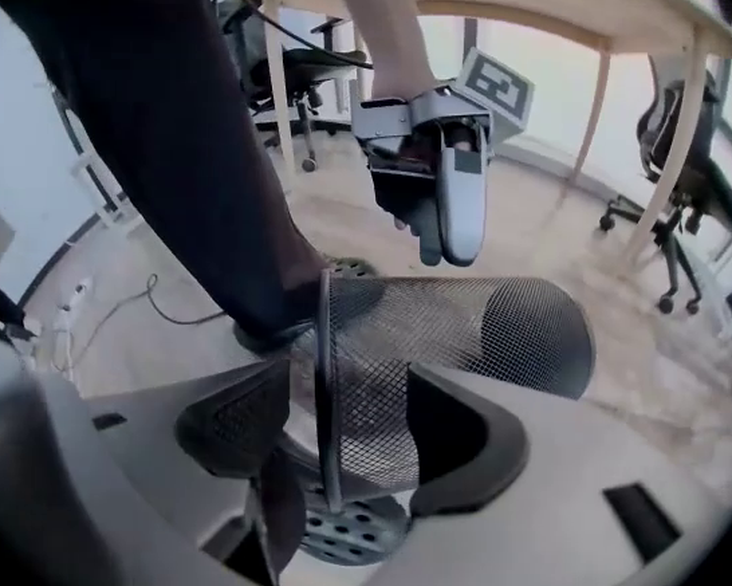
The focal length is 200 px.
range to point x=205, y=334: 335 millimetres
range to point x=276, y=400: 82 millimetres
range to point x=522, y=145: 782 millimetres
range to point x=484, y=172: 118 millimetres
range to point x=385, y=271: 436 millimetres
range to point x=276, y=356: 332 millimetres
